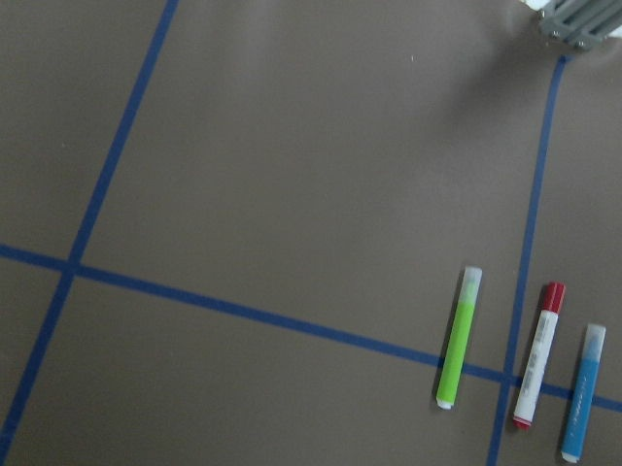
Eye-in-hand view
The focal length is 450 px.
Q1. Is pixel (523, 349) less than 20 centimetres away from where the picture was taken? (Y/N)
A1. N.

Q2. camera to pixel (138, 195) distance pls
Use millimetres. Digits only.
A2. 388

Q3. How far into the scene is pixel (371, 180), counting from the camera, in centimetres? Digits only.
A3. 43.1

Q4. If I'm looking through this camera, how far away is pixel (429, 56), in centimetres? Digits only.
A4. 46.3

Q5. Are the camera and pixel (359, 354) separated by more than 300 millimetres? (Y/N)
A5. Y.

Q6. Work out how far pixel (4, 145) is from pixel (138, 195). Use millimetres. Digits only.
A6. 115

